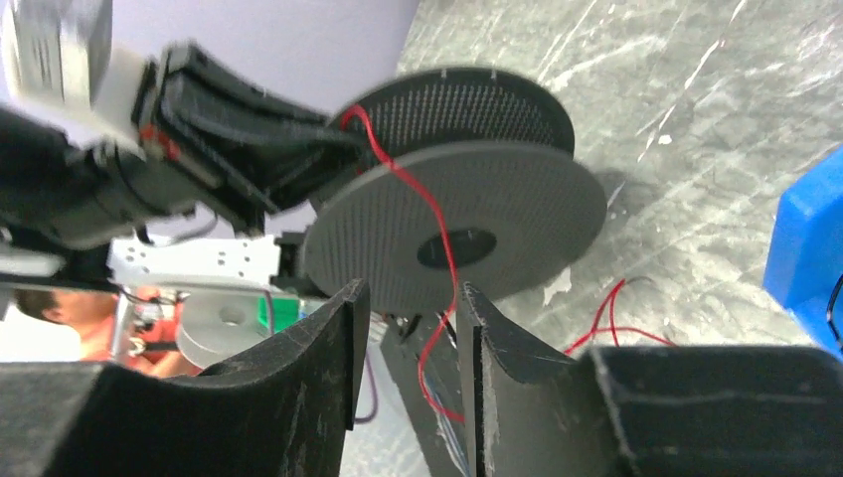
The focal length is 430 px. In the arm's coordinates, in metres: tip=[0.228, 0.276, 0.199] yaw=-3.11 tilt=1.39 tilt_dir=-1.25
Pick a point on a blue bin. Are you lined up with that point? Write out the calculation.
Blue bin: at (803, 270)
Going straight down, the gripper lands at: (702, 332)
Offset right in the image ≈ 0.076 m
Offset up in the image ≈ 0.006 m
Image right, in the arm's axes = (cos(yaw), sin(yaw)) = (cos(-3.11), sin(-3.11)) = (-1.000, -0.032)
Image up, in the arm's axes = (-sin(yaw), cos(yaw)) = (0.032, -1.000)
Move = offset right · image right + offset up · image up = 0.076 · (-1.000, -0.032) + 0.006 · (0.032, -1.000) = (-0.076, -0.008) m
Goal = tip + move = (0.228, 0.276) + (-0.076, -0.008) = (0.152, 0.268) m
Distance to move = √((-0.076)² + (-0.008)²) = 0.076 m
Lined up (within 0.02 m)? 0.076 ≥ 0.02, so no
